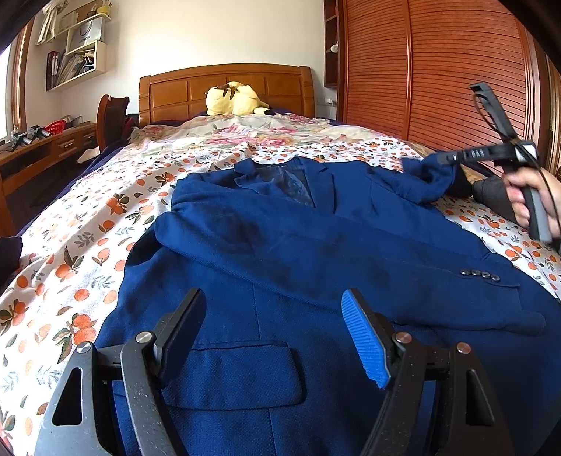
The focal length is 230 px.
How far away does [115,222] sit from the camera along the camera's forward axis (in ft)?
0.98

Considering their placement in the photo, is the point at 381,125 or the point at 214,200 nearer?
the point at 214,200

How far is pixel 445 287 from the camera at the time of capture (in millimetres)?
170

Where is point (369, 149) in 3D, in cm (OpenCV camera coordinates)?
(32.7, -28.9, 75.9)

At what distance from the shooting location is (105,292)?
0.18 meters

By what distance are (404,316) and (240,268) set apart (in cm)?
14.3

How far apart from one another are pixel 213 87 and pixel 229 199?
57.96 inches

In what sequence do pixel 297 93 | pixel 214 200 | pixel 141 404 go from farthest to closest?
pixel 297 93, pixel 214 200, pixel 141 404

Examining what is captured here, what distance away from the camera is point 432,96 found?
760mm

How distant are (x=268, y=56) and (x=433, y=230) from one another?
6.496 feet

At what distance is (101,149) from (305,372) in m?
1.30

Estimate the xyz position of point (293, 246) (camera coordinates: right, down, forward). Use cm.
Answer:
(1.3, 1.9, 23.7)

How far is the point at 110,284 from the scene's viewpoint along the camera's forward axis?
0.19 meters

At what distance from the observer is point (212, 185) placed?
356 millimetres

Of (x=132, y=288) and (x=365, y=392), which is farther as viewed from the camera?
(x=132, y=288)

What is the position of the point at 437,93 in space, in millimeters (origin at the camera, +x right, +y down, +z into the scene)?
(730, -629, 727)

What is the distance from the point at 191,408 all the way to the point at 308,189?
0.37 m

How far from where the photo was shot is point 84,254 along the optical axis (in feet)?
0.74

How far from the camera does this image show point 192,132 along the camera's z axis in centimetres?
121.0

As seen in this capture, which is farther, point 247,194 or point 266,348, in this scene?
point 247,194

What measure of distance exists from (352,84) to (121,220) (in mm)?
1679

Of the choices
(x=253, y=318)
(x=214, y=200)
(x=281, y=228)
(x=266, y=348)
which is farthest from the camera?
(x=214, y=200)

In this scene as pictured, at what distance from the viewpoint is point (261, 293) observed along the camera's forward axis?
0.17 metres
